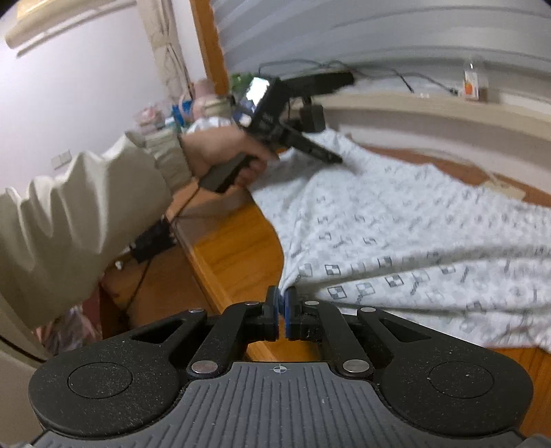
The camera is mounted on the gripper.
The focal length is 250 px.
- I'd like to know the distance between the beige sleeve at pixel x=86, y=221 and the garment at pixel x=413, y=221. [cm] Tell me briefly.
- About 35.7 centimeters apart.
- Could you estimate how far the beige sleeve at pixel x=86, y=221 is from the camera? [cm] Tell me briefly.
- 24.8 centimeters, roughly.
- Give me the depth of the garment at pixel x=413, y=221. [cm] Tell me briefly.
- The camera is 21.9 centimeters from the garment at pixel x=413, y=221.
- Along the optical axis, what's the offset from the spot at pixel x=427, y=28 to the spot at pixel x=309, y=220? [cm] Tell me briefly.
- Looks like -8.5 centimeters.
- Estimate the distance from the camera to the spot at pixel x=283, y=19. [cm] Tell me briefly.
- Looks like 60.6 centimeters.
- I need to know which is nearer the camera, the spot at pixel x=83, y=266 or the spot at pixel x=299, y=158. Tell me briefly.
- The spot at pixel x=83, y=266 is in front.
